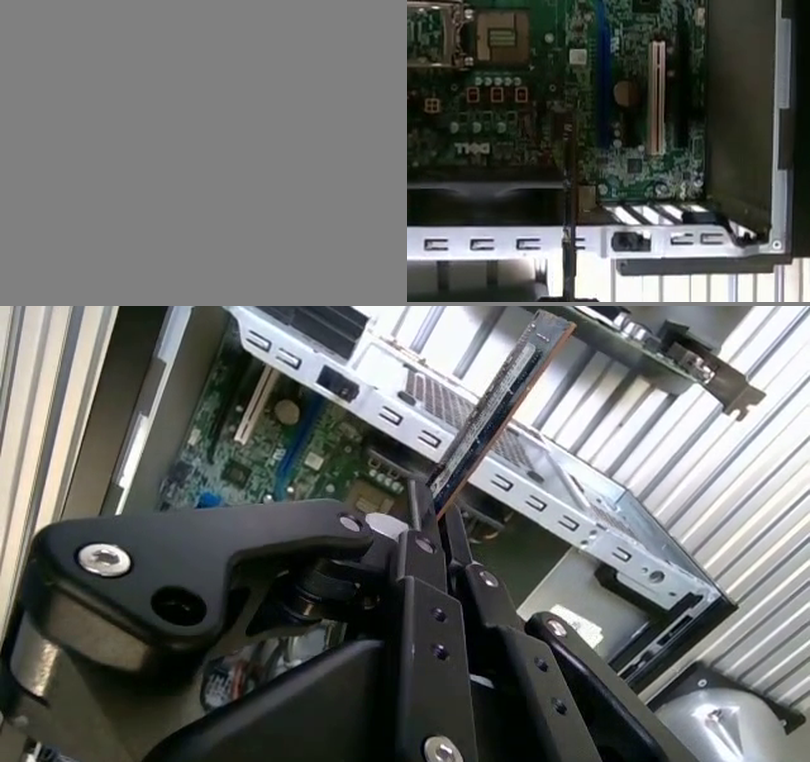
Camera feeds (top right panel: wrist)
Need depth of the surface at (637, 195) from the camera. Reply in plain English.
The surface at (637, 195) appears at a camera distance of 0.433 metres.
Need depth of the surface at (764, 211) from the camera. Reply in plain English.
The surface at (764, 211) appears at a camera distance of 0.302 metres.
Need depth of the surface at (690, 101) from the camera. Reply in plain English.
The surface at (690, 101) appears at a camera distance of 0.432 metres.
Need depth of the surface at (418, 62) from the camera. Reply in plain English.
The surface at (418, 62) appears at a camera distance of 0.377 metres.
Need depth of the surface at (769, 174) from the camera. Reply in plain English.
The surface at (769, 174) appears at a camera distance of 0.294 metres.
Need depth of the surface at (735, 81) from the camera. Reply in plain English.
The surface at (735, 81) appears at a camera distance of 0.369 metres.
